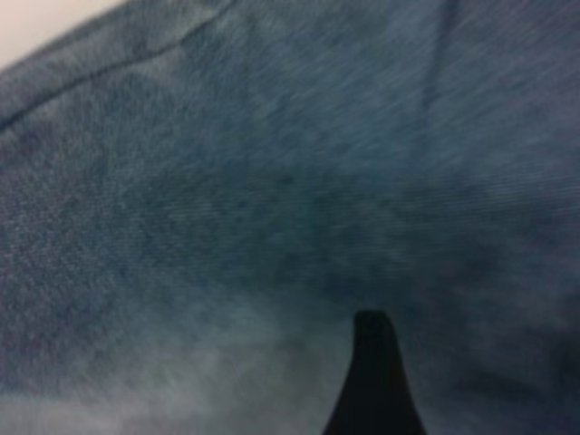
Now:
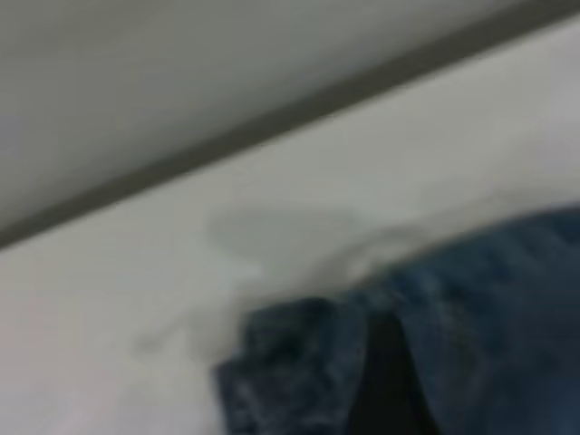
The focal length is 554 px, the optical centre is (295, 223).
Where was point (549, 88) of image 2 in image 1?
out of view
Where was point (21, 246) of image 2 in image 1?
out of view
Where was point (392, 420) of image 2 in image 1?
on the gripper
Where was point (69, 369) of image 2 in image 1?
out of view
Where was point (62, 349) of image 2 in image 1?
out of view
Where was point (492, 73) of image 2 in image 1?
out of view
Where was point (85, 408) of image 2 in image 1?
out of view
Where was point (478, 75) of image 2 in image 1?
out of view
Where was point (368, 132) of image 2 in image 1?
out of view
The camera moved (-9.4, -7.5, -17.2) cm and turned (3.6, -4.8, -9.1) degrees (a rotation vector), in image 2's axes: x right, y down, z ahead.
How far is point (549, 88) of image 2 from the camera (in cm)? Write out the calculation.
Match in image 1: out of view, so can't triangulate
Depth ≈ 36.9 cm
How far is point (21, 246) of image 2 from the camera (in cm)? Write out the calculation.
Match in image 1: out of view, so can't triangulate
Depth ≈ 33.6 cm
